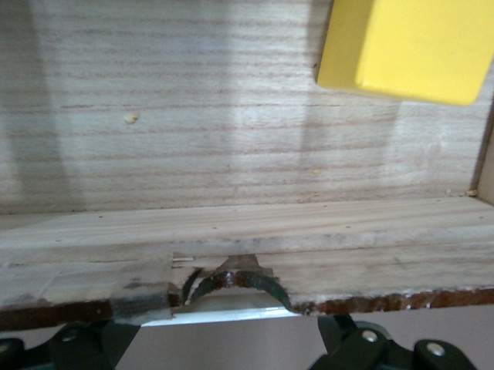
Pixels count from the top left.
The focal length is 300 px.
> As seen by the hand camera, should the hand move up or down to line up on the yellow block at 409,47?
Up
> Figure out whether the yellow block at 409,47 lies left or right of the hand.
Right
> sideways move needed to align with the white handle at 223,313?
0.1 cm left
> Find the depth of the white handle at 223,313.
Around 12.9 cm
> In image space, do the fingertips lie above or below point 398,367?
Above
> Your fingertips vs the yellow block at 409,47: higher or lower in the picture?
Lower
